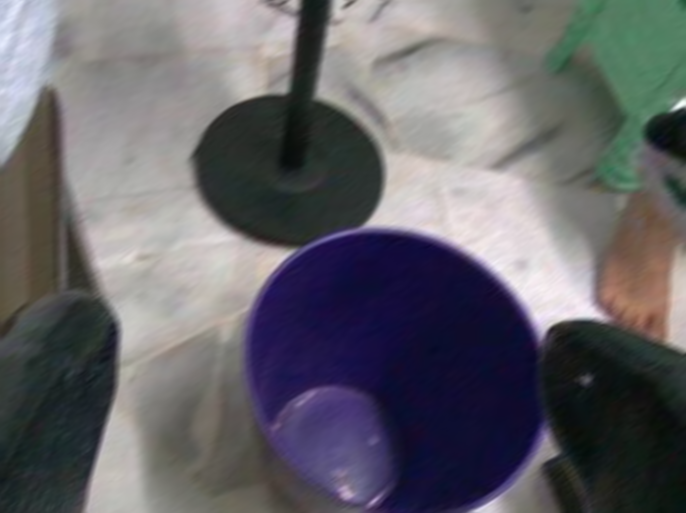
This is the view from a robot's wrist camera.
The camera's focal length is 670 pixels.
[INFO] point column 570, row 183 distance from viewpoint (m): 1.113
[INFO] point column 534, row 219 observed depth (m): 1.058
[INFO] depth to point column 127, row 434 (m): 0.765
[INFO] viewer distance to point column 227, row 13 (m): 1.161
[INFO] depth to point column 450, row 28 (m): 1.250
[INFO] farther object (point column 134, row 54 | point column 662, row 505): point column 134, row 54
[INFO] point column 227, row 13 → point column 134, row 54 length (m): 0.189
